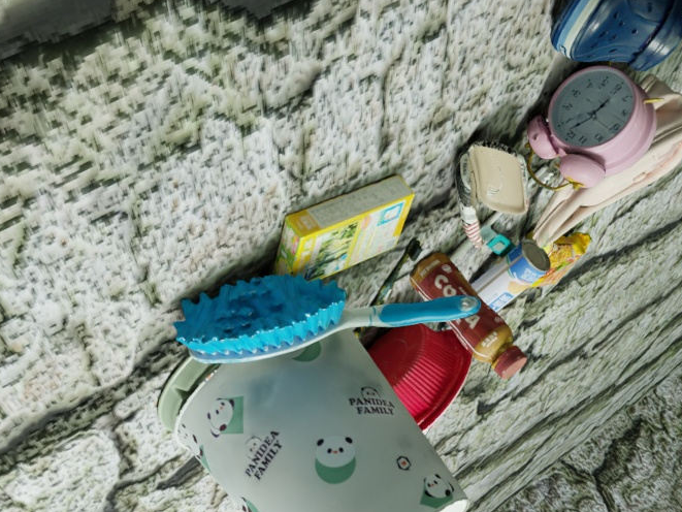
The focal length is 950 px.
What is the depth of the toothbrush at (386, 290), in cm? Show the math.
Edges: (419, 240), (355, 333)
Real size across the view ≈ 13.7 cm
Size in the image = √((419 - 355)² + (333 - 240)²) = 113 px
Depth = focal length · real size / size in the image = 950 · 13.7 / 113 = 115.2 cm
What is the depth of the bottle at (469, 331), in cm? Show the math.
Edges: (421, 259), (516, 373)
Real size across the view ≈ 18.1 cm
Size in the image = √((516 - 421)² + (373 - 259)²) = 148 px
Depth = focal length · real size / size in the image = 950 · 18.1 / 148 = 116.2 cm
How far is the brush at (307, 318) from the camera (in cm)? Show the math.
Edges: (187, 349), (474, 297)
Real size across the view ≈ 29.1 cm
Size in the image = √((474 - 187)² + (349 - 297)²) = 292 px
Depth = focal length · real size / size in the image = 950 · 29.1 / 292 = 94.7 cm
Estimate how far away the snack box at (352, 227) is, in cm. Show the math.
Edges: (276, 256), (411, 205)
Real size across the view ≈ 14.4 cm
Size in the image = √((411 - 276)² + (256 - 205)²) = 144 px
Depth = focal length · real size / size in the image = 950 · 14.4 / 144 = 95.0 cm
